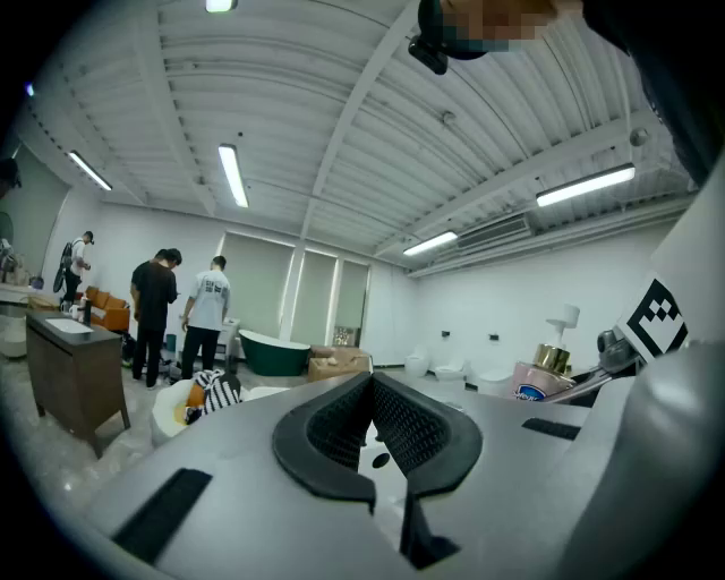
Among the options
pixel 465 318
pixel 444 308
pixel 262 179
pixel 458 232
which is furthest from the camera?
pixel 444 308

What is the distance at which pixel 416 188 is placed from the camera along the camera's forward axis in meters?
1.83

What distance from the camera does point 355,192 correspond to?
6.596 feet

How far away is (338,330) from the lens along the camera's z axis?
11.336 feet

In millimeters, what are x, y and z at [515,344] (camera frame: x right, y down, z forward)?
(2334, 865, 2072)

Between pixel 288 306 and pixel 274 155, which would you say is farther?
pixel 288 306

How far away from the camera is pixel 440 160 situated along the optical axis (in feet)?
4.50

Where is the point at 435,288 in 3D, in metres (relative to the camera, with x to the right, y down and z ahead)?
(1.617, -0.021, 3.761)

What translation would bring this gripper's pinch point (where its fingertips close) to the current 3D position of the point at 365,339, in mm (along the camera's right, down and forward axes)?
(-3, 1030, 3493)

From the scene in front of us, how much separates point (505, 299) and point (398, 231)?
216.3cm

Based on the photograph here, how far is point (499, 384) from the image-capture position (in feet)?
5.72

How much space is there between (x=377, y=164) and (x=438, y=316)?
313.9 centimetres

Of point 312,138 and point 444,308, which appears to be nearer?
point 312,138

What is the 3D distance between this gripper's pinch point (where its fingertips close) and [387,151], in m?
1.89

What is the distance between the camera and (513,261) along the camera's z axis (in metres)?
2.31

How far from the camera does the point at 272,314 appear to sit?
9.539 ft

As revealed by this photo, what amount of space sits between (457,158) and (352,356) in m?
2.55

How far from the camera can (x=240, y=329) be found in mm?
2627

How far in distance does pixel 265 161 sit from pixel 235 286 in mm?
2196

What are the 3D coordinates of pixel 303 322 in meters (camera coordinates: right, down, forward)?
(-1.184, 0.633, 3.126)

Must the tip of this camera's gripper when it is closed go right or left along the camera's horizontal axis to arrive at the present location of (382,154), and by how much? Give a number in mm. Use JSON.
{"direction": "right", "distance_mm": 161}

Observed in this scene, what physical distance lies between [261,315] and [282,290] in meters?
0.61

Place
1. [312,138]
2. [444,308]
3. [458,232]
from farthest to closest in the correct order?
[444,308]
[458,232]
[312,138]

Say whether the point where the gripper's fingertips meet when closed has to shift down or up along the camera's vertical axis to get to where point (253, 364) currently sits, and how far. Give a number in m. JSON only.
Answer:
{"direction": "down", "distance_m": 1.068}

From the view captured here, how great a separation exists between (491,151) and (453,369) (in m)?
3.02

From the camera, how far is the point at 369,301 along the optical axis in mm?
3749

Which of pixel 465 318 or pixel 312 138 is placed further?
pixel 465 318
